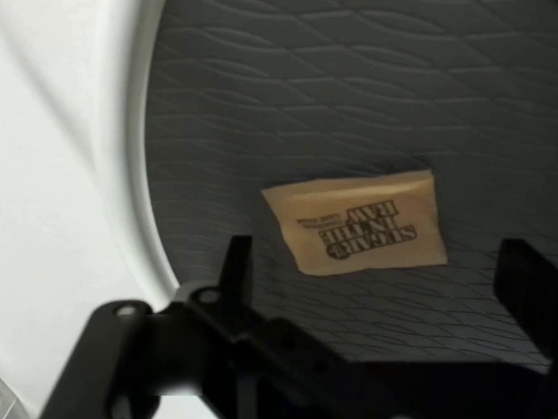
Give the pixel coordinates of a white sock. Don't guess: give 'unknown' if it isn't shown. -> unknown
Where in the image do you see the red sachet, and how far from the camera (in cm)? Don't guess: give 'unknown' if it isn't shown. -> unknown
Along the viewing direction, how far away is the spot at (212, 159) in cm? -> ~17.3cm.
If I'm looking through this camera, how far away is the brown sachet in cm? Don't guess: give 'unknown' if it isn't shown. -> ~18.0cm.
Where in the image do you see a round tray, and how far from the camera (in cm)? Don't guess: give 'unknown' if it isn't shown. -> (129, 135), 15.8cm
